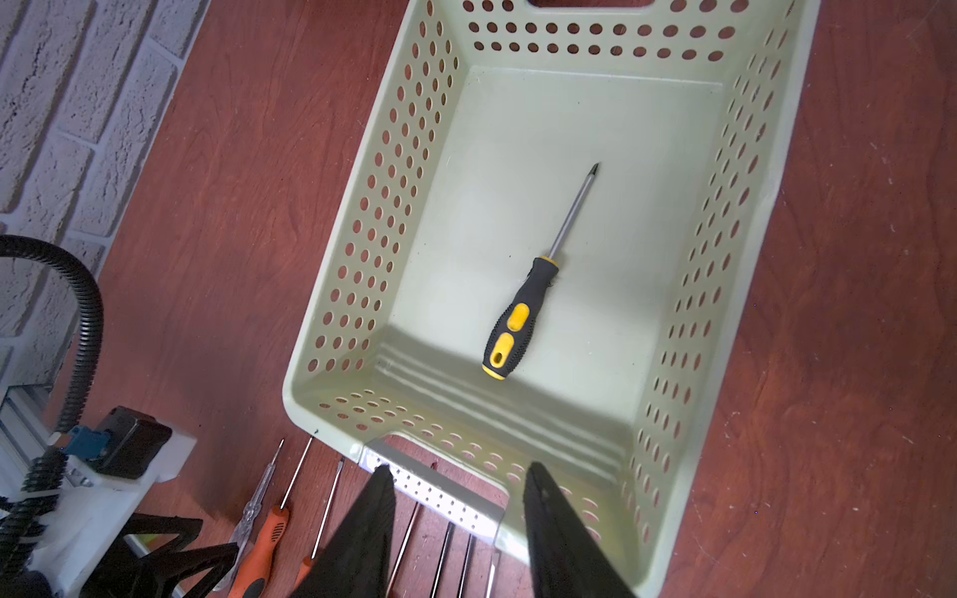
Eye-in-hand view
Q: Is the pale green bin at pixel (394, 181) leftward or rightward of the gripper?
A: left
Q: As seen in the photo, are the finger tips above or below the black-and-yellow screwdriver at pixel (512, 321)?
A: below
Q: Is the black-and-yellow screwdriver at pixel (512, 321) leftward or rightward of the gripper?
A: right
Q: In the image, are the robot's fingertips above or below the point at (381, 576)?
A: above
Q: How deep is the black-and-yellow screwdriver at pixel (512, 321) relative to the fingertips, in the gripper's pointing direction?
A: 132 millimetres
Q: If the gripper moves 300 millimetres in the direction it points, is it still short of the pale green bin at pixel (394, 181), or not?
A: no
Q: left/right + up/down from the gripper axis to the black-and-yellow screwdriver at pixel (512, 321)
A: 29 millimetres to the right / 27 millimetres down
